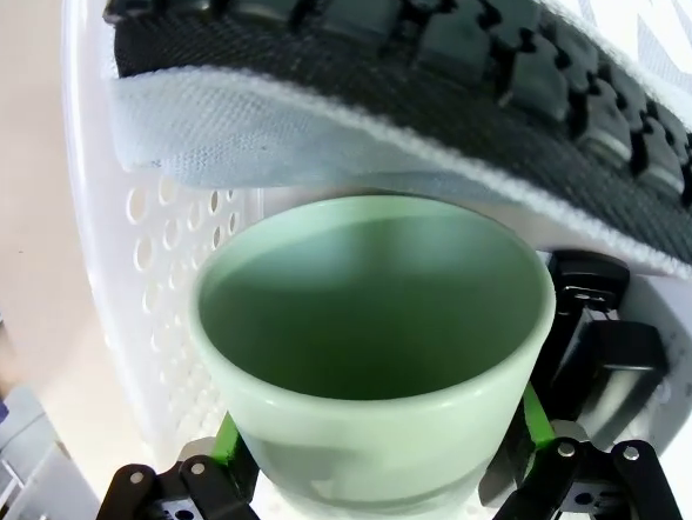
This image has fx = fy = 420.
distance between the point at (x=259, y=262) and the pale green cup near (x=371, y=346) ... 4.9 cm
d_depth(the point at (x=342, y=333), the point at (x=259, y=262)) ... 2.2 cm
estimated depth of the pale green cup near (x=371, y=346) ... 13.7 cm
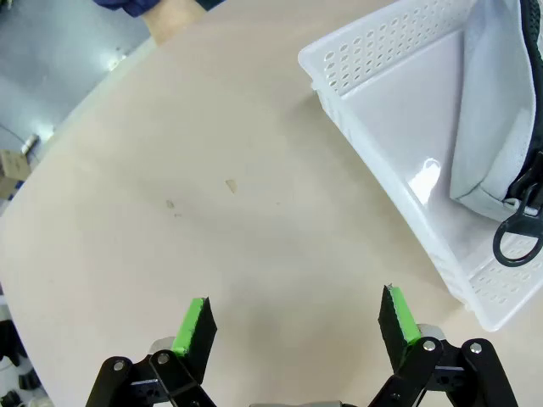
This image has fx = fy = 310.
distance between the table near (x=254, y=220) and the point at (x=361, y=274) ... 9.8 cm
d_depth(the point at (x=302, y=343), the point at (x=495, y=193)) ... 5.3 cm
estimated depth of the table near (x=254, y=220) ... 25.6 cm
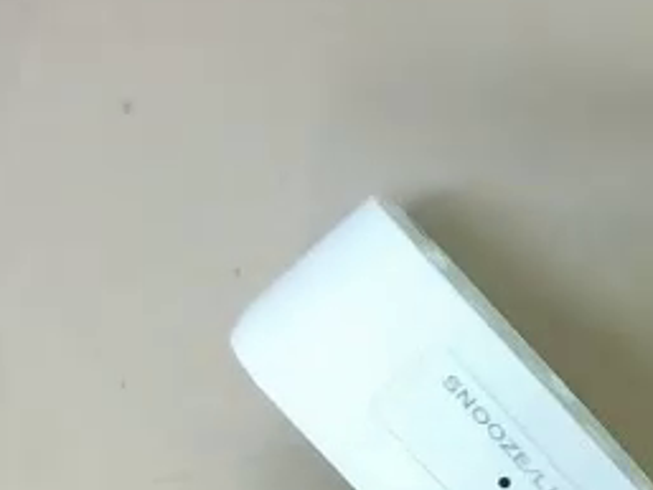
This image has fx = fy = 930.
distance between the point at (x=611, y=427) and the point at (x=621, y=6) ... 11.7 cm
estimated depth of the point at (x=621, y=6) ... 24.2 cm
